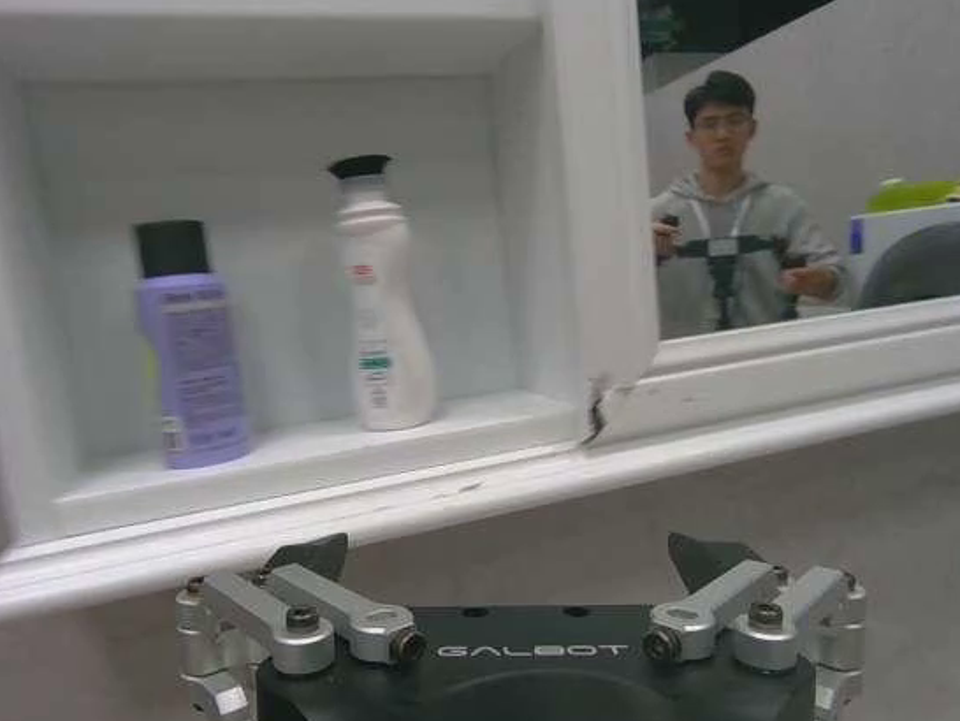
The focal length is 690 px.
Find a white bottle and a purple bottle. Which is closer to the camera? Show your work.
White bottle: pixel (394, 373), depth: about 37.8 cm
Purple bottle: pixel (183, 312), depth: about 33.4 cm
Comparison: 33.4 < 37.8
Closer to the camera: purple bottle
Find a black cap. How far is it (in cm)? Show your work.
Pixel: (173, 245)
Endpoints: (139, 250), (204, 245)
Size in pixels = sqrt((204 - 139)^2 + (250 - 245)^2) = 65 px
Physical size: about 3.0 cm
Depth = focal length * physical size / size in pixels = 690 * 3.0 / 65 = 31.8 cm
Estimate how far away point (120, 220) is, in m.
0.387
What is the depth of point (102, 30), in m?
0.308
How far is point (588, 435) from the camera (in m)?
0.371
